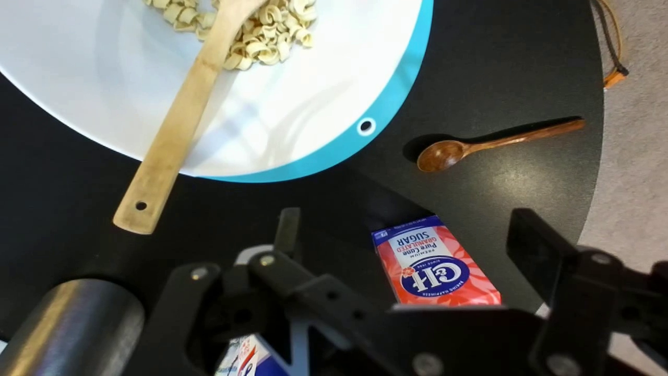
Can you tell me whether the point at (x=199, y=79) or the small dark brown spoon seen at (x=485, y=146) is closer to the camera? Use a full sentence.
In the comparison between the point at (x=199, y=79) and the small dark brown spoon seen at (x=485, y=146), the closer to the camera is the point at (x=199, y=79).
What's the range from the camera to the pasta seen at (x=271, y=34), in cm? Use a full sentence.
The camera is separated from the pasta seen at (x=271, y=34) by 37.4 cm.
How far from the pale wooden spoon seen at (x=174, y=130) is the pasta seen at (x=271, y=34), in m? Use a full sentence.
Going straight from the pasta seen at (x=271, y=34) to the pale wooden spoon seen at (x=174, y=130) covers 0.153 m.
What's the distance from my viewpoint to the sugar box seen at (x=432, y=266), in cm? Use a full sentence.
The depth of the sugar box seen at (x=432, y=266) is 44.3 cm.
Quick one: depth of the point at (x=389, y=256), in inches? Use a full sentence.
Seen from the camera, the point at (x=389, y=256) lies at a depth of 18.9 in.
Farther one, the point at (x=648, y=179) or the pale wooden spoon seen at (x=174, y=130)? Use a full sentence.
Between the point at (x=648, y=179) and the pale wooden spoon seen at (x=174, y=130), the object deeper in the scene is the point at (x=648, y=179).
